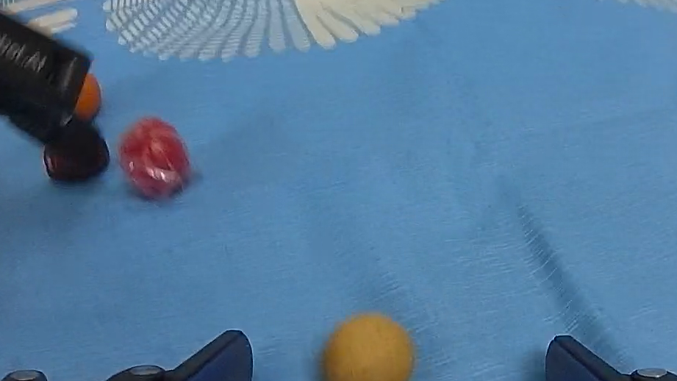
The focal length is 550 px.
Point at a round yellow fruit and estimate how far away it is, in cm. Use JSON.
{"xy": [368, 361], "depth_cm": 13.8}
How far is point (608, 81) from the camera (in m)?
0.269
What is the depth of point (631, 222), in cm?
19.2
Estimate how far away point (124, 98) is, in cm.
27.4
